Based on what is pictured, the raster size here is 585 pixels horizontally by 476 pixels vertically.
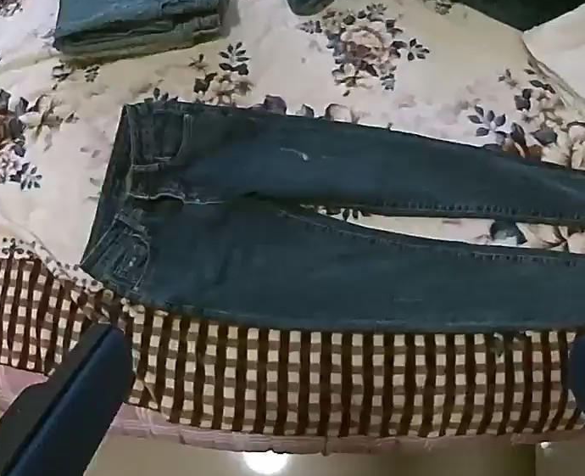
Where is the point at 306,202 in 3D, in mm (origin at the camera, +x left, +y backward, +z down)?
(-21, -771, -53)

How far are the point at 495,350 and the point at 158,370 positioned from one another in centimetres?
46.5

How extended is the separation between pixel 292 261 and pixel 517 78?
21.22 inches

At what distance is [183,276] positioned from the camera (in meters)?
0.723

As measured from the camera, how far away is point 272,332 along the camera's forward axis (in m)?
0.696

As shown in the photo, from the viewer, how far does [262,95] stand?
864mm

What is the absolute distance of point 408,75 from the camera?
0.865 meters

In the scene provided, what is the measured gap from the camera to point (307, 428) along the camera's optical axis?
676 millimetres

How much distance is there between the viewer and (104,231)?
744 millimetres

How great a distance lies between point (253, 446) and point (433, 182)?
48.4cm

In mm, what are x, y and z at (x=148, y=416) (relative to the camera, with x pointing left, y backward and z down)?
(207, -687, 255)

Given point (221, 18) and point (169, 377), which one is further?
point (221, 18)

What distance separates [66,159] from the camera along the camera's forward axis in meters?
0.835

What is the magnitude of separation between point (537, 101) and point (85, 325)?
2.767 feet

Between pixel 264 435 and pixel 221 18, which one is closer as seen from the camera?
pixel 264 435

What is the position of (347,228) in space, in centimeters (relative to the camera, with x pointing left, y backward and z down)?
(-8.0, -75.1, -1.3)

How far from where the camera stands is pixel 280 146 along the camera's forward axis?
0.810 m

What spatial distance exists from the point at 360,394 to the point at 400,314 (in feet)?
0.408

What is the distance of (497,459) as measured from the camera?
3.548 feet

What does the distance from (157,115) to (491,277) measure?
0.583 meters
